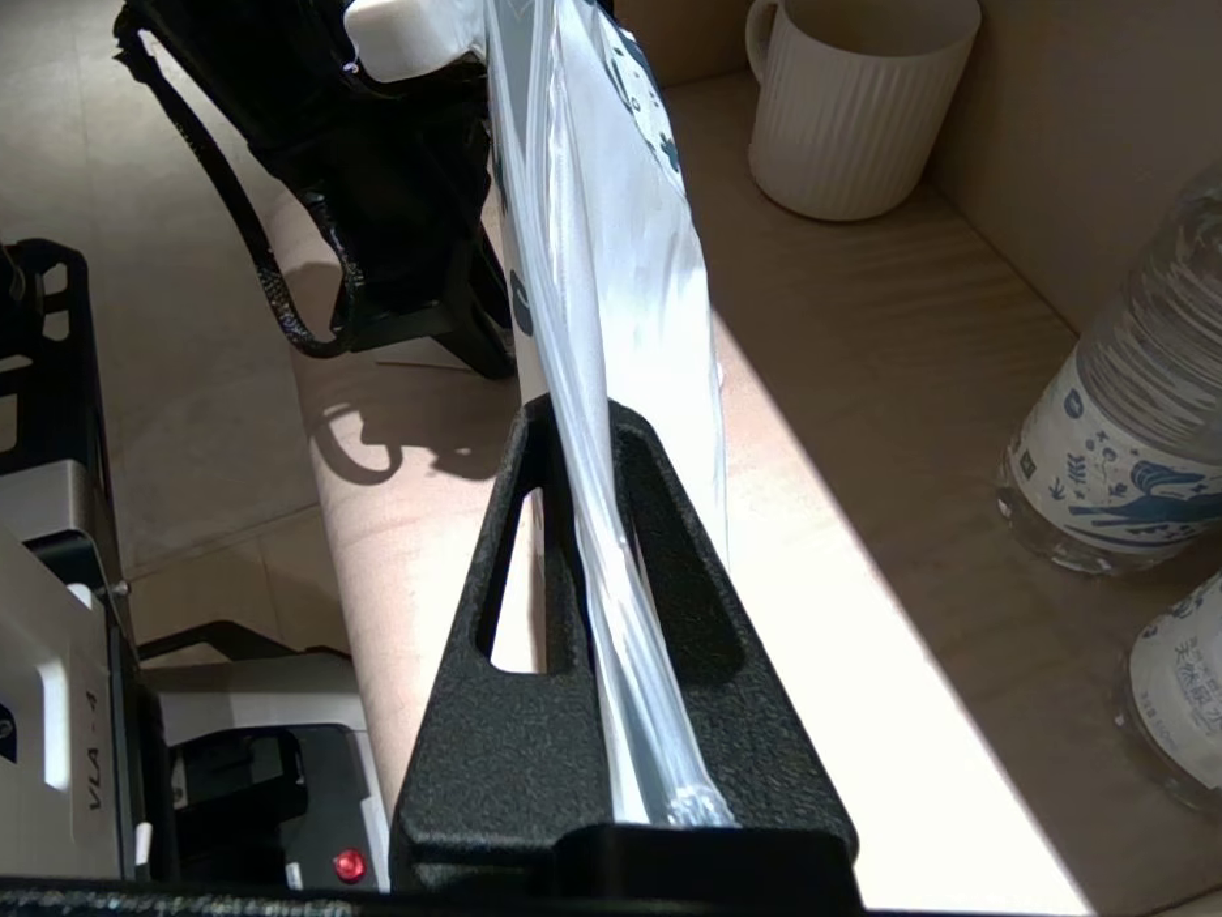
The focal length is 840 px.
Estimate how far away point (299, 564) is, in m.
1.198
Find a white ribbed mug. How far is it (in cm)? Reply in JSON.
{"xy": [825, 128], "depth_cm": 39.8}
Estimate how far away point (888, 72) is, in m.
0.368
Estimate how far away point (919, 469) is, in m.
0.353
